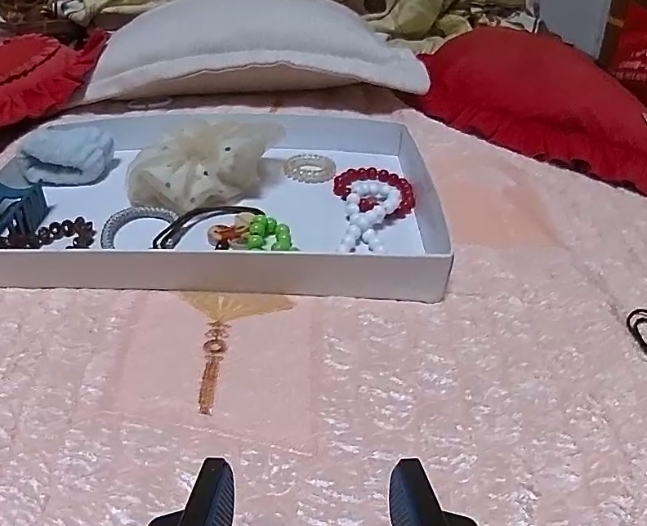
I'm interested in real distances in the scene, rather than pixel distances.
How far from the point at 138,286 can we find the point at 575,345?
26.2 cm

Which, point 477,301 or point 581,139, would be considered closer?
point 477,301

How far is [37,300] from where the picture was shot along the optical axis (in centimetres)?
27.4

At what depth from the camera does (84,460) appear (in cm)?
19.2

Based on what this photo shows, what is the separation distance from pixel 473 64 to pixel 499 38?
9.7 cm

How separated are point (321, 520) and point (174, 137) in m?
0.310

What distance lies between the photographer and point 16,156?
0.368 metres

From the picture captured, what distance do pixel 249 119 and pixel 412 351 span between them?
263 millimetres

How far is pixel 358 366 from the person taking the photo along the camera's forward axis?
0.249 m

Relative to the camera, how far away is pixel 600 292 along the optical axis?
314mm

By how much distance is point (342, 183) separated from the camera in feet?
1.269

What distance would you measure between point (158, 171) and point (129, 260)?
0.093 metres

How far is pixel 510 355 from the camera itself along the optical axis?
0.859 ft

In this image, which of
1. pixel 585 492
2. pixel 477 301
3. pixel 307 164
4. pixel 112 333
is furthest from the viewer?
pixel 307 164

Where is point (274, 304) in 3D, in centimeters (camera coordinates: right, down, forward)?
(-2.7, 2.3, 28.2)

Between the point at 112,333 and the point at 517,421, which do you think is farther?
the point at 112,333

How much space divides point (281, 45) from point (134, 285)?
1.110ft

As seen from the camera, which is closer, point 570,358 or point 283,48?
point 570,358

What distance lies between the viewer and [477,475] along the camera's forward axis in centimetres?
20.0

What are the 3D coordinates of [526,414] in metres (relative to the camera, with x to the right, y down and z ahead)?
(0.102, 0.072, 0.229)

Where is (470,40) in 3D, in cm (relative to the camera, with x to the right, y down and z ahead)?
(19.9, -30.9, 62.1)

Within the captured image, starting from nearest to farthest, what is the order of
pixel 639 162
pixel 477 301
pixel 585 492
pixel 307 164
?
pixel 585 492 → pixel 477 301 → pixel 307 164 → pixel 639 162

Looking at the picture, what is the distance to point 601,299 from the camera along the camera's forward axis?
1.009ft
